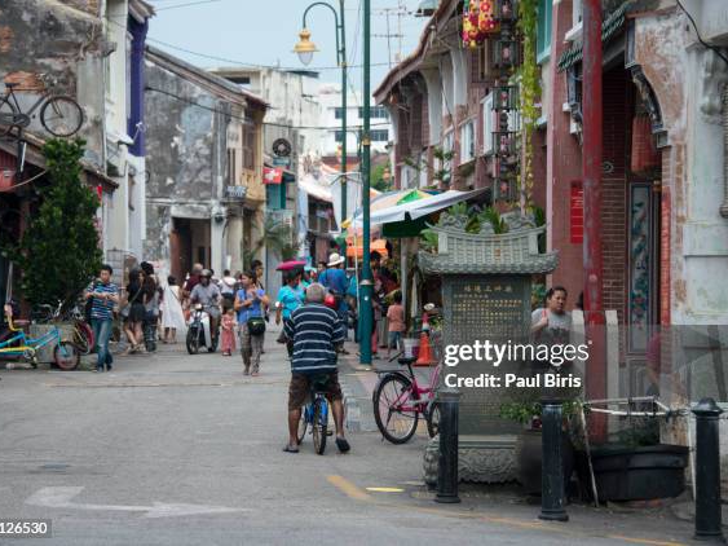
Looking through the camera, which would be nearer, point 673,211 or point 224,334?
point 673,211

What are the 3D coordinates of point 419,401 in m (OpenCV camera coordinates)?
(0.60, 1.39, 15.77)

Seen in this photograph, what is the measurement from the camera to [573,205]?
19.6 meters

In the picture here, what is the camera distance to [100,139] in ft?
107

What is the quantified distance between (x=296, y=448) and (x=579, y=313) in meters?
3.32

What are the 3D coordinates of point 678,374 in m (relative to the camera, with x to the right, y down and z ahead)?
(2.81, 0.91, 13.07)

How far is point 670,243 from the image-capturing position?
1414 centimetres

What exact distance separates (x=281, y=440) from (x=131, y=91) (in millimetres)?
23734

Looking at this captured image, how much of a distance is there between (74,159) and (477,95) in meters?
9.56

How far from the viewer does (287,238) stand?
65.3 m

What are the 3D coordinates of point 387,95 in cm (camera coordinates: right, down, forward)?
(72, -553, 4535)

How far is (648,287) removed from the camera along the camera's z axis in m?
18.9

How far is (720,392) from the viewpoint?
13107mm

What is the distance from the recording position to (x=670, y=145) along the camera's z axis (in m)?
14.0

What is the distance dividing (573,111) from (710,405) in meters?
8.60

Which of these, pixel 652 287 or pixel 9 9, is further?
pixel 9 9

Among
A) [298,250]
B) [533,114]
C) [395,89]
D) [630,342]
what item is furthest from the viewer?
[298,250]

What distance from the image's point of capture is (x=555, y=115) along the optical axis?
69.3ft

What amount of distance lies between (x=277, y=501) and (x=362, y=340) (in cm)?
1521

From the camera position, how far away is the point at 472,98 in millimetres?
32291

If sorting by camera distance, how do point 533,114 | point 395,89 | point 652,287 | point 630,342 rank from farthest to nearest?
point 395,89 → point 533,114 → point 652,287 → point 630,342

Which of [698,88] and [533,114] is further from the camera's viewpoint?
[533,114]

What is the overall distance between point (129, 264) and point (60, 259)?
10.8 m
